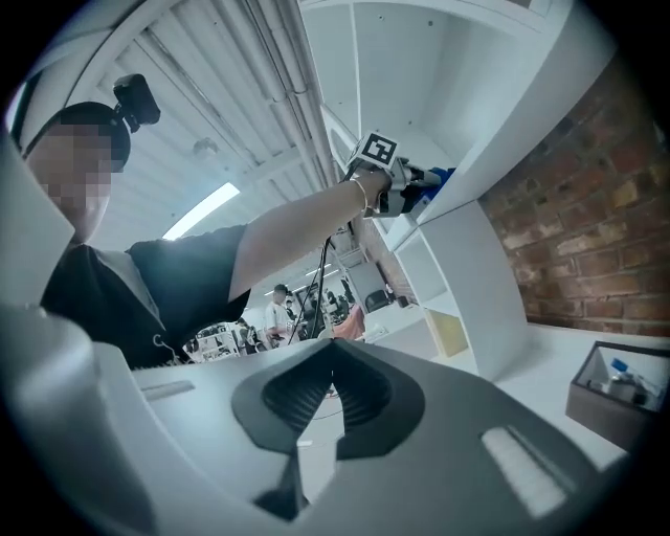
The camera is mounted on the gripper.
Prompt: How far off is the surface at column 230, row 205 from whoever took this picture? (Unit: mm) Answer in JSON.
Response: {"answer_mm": 2013}

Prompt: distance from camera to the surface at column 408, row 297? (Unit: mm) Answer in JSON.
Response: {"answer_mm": 1772}

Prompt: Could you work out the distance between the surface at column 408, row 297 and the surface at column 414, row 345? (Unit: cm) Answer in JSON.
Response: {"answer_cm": 73.4}

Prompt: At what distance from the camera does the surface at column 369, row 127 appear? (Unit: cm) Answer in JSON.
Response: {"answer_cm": 37.7}

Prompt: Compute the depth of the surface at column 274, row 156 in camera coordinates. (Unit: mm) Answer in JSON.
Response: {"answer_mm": 1598}

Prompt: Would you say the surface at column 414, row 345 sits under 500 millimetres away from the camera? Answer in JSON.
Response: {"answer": false}

